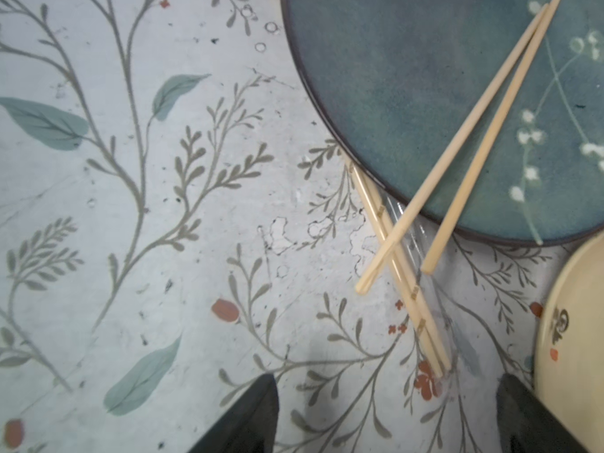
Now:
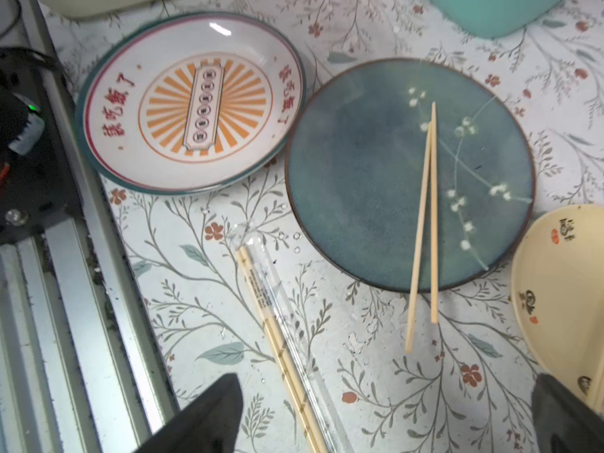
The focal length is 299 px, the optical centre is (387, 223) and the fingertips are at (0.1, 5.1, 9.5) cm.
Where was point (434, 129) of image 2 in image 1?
[548, 18]
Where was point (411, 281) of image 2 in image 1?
[416, 193]
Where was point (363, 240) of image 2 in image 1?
[371, 92]
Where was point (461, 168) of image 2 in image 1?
[555, 93]
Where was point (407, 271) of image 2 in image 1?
[415, 175]
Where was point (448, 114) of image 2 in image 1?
[574, 12]
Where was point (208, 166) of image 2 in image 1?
out of view
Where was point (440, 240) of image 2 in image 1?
[484, 166]
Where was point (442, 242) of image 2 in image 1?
[486, 171]
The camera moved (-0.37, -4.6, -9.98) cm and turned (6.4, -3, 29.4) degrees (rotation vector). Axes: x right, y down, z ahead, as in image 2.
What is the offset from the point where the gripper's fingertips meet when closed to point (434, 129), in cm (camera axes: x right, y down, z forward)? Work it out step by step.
Same point in image 1: (548, 18)
Lens distortion: small
With the camera's turn undone = (548, 18) rotated by (-6.4, 3, -29.4) degrees = (447, 8)
Shift in y = 8 − 129 = -121 px
Pixels from centre = 8 − 223 = -215 px
Depth = (focal length × move down − pixels from centre × move ahead) / shift = (299 × (-4.6) − (-215) × (-9.98)) / (-121) = (-1375.4 − 2145.7) / (-121) = -3521.1 / (-121) = 29.1 cm
Right of the camera ≈ 4.6 cm
Down from the camera ≈ -8.5 cm
Offset = (right, down, depth) − fingertips = (4.6, -8.5, 29.1) − (0.1, 5.1, 9.5) = (4.5, -13.6, 19.6) cm
Would closing now pinch that exact spot? no
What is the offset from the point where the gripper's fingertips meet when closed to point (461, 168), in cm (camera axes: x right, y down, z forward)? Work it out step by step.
Same point in image 1: (555, 93)
Lens distortion: small
With the camera's turn undone = (555, 93) rotated by (-6.4, 3, -29.4) degrees = (490, 61)
Shift in y = 61 − 168 = -107 px
Pixels from centre = 61 − 223 = -162 px
Depth = (focal length × move down − pixels from centre × move ahead) / shift = (299 × (-4.6) − (-162) × (-9.98)) / (-107) = (-1375.4 − 1616.76) / (-107) = -2992.16 / (-107) = 28.0 cm
Right of the camera ≈ 6.9 cm
Down from the camera ≈ -4.7 cm
Offset = (right, down, depth) − fingertips = (6.9, -4.7, 28.0) − (0.1, 5.1, 9.5) = (6.8, -9.8, 18.5) cm
Would closing now pinch that exact spot? no
